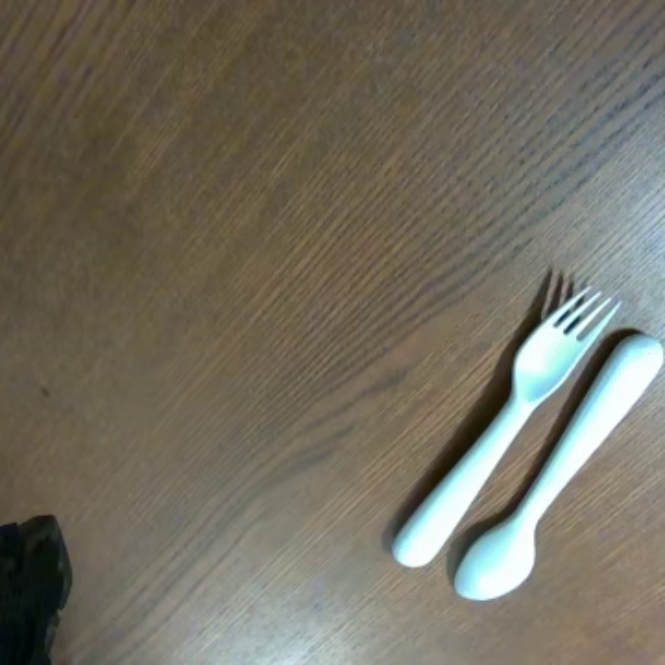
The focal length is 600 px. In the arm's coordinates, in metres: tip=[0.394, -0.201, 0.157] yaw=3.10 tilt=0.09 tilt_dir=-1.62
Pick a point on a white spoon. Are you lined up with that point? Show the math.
White spoon: at (499, 556)
Going straight down, the gripper lands at: (358, 285)
Error right in the image ≈ 0.070 m
Error up in the image ≈ -0.135 m
Image right, in the arm's axes = (cos(yaw), sin(yaw)) = (cos(3.10), sin(3.10)) = (-0.999, 0.042)
Image up, in the arm's axes = (-sin(yaw), cos(yaw)) = (-0.042, -0.999)
Move = error right × image right + error up × image up = 0.070 × (-0.999, 0.042) + (-0.135) × (-0.042, -0.999) = (-0.064, 0.138) m
Goal = tip + move = (0.394, -0.201) + (-0.064, 0.138) = (0.330, -0.063) m
Distance to move = √((-0.064)² + 0.138²) = 0.152 m
Lined up (within 0.02 m)? 0.152 ≥ 0.02, so no
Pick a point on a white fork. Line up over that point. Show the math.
White fork: at (553, 350)
Going straight down, the gripper lands at: (358, 285)
Error right in the image ≈ 0.083 m
Error up in the image ≈ -0.027 m
Image right, in the arm's axes = (cos(yaw), sin(yaw)) = (cos(3.10), sin(3.10)) = (-0.999, 0.042)
Image up, in the arm's axes = (-sin(yaw), cos(yaw)) = (-0.042, -0.999)
Move = error right × image right + error up × image up = 0.083 × (-0.999, 0.042) + (-0.027) × (-0.042, -0.999) = (-0.082, 0.030) m
Goal = tip + move = (0.394, -0.201) + (-0.082, 0.030) = (0.312, -0.171) m
Distance to move = √((-0.082)² + 0.030²) = 0.087 m
Lined up before the move (within 0.02 m)? 0.087 ≥ 0.02, so no
